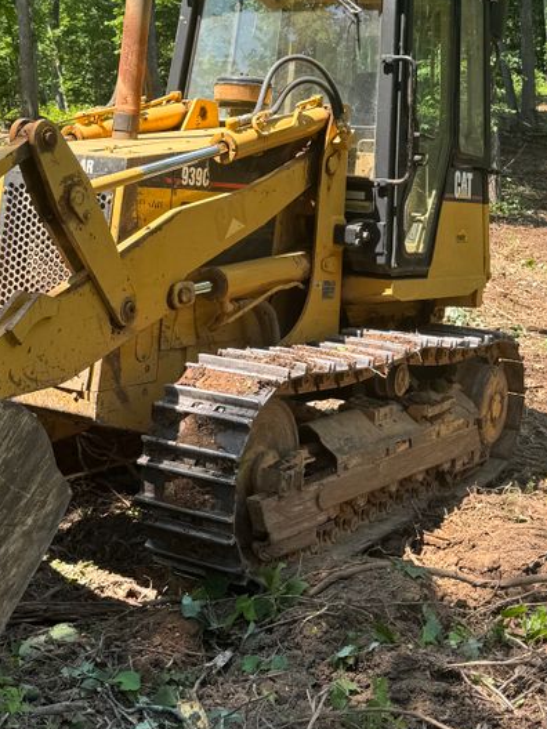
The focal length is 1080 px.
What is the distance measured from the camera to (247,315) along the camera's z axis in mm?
5231

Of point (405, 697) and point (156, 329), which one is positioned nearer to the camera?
point (405, 697)

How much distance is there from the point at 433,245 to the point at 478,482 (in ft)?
4.46

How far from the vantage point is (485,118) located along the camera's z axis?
6.73m

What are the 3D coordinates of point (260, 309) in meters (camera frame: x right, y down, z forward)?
(-0.06, -0.27, 5.32)

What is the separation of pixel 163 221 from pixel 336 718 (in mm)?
1927

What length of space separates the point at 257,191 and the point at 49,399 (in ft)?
4.31

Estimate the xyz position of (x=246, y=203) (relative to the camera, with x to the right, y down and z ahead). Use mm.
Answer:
(-122, -725, 4826)

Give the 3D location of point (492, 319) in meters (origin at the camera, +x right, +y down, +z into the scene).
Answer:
(2.18, -0.46, 10.81)

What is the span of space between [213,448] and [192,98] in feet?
8.20

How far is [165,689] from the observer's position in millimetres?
3765

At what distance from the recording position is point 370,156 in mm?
5583

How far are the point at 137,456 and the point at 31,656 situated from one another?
4.83ft

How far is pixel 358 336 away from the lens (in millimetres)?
5509

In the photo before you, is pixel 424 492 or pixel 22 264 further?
pixel 424 492

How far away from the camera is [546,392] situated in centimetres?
833

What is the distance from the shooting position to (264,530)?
14.3ft

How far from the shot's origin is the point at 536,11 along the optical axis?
1699 inches

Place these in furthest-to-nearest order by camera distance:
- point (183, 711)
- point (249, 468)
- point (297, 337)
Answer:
point (297, 337)
point (249, 468)
point (183, 711)

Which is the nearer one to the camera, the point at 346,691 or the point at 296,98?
the point at 346,691

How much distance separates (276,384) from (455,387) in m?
2.04

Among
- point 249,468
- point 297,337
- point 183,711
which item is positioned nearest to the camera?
point 183,711

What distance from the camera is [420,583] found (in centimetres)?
471
